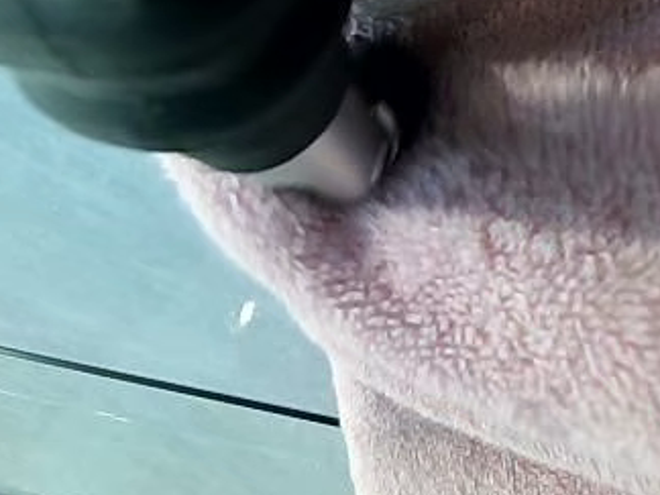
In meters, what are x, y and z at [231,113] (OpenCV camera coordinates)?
(-0.012, -0.016, 0.078)

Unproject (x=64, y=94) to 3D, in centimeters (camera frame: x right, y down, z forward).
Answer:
(-2.8, -1.7, 7.4)

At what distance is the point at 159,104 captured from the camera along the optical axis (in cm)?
7.2

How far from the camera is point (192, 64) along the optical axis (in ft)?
0.216

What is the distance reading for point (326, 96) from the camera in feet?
0.307

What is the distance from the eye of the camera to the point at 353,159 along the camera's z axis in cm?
8.9

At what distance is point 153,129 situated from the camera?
0.253 ft

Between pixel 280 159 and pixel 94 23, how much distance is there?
0.134ft

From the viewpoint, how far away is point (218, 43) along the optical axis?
6.4 cm

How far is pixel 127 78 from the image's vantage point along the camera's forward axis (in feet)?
0.220

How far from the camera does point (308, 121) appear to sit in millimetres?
94

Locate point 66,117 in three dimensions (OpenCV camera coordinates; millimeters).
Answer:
(-30, -15, 80)

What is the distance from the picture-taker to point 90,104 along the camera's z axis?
0.245 ft
